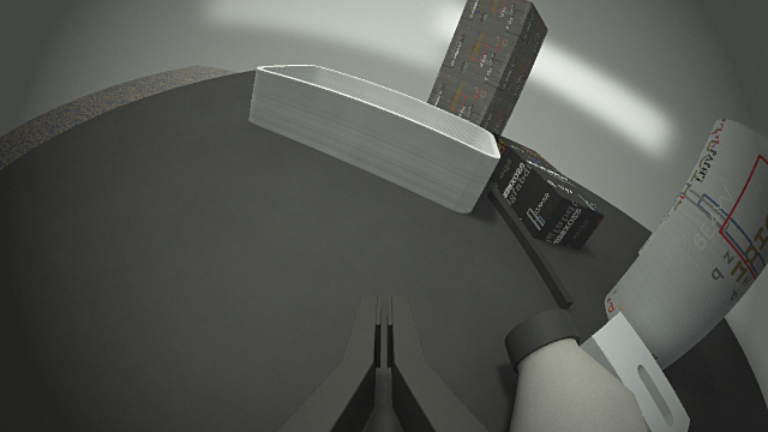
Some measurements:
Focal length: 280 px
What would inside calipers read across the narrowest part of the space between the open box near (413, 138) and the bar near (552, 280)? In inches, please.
0.6
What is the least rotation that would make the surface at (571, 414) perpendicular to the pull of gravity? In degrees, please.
53
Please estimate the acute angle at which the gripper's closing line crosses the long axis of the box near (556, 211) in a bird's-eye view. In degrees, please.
85
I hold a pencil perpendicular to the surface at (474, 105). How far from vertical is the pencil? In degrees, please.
90
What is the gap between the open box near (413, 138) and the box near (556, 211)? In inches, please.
1.1
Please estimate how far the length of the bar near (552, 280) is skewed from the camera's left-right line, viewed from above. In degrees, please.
83
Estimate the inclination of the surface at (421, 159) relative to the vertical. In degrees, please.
0
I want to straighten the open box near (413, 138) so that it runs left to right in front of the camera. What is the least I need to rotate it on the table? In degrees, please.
18
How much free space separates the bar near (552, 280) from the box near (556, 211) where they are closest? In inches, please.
0.7
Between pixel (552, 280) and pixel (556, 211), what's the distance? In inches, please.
2.7
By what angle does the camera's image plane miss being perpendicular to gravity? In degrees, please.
57
